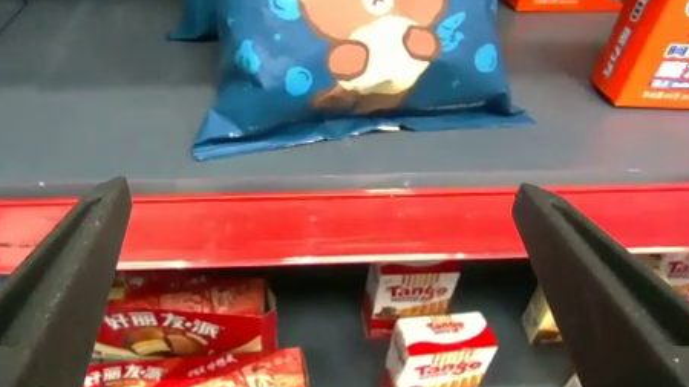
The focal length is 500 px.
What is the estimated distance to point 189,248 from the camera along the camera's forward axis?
271mm

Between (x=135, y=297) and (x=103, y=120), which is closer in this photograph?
(x=103, y=120)

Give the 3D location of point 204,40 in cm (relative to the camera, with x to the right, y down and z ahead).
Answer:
(-11.6, -12.6, 40.8)

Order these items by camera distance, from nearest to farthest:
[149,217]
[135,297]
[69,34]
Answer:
[149,217]
[69,34]
[135,297]

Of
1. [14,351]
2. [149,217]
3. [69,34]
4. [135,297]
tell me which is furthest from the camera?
[135,297]

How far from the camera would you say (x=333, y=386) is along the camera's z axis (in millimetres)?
612

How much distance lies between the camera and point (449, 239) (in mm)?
289

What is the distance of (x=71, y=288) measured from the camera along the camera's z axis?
0.08 meters

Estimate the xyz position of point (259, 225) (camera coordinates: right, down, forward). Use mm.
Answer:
(-47, 17, 273)

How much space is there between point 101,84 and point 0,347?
0.32m

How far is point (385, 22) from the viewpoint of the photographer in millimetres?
297

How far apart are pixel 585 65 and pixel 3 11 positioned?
498 mm

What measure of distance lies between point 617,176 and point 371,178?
0.451ft

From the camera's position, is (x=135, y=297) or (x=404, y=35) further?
(x=135, y=297)

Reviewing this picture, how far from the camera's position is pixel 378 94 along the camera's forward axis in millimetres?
307

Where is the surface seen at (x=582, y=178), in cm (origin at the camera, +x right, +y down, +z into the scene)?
(13.1, -0.8, 29.4)

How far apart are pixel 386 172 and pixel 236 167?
0.274 ft

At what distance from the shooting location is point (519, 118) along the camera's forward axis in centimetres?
33.4

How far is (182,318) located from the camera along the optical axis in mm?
565

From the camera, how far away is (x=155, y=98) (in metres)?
0.34

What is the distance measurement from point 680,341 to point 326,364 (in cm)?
58.4

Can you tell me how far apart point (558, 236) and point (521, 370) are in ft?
2.03
